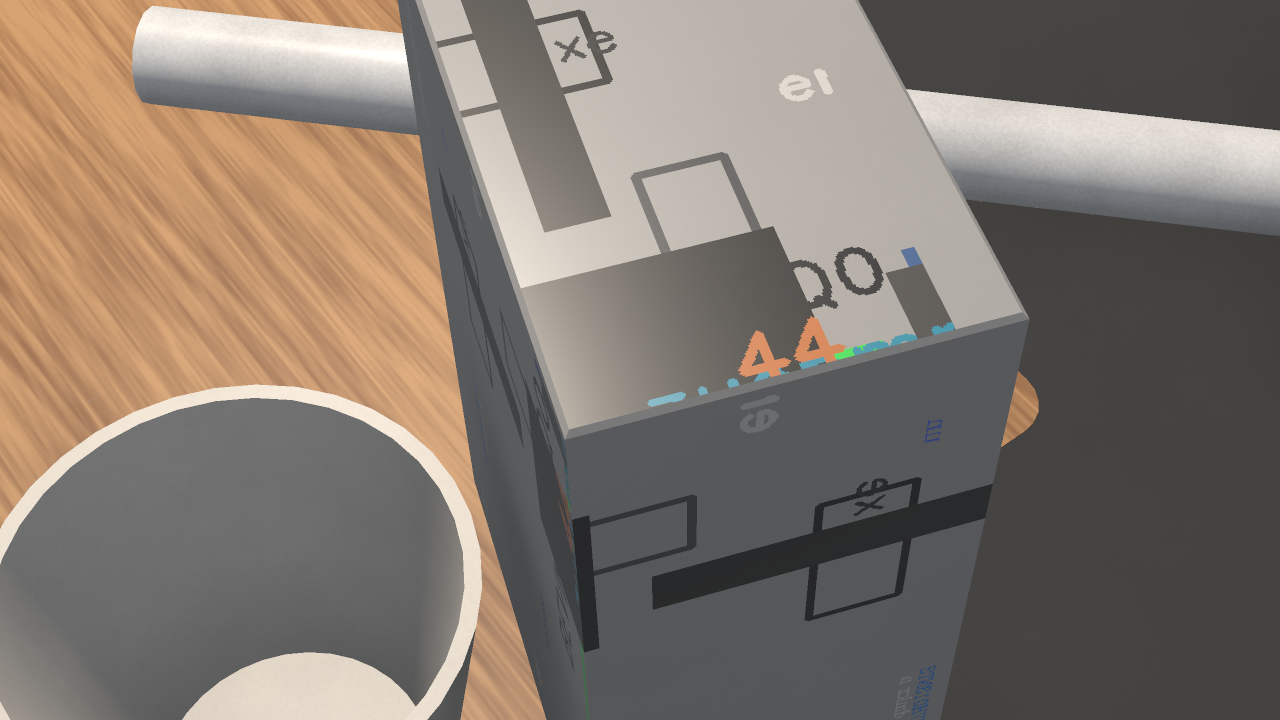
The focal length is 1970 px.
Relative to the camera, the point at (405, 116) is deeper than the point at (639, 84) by 0.205 m.
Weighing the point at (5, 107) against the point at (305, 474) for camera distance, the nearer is the point at (305, 474).
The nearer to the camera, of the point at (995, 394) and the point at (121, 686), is the point at (995, 394).
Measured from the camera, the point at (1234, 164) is 0.458 m away.
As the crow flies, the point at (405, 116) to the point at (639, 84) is 0.214 m.
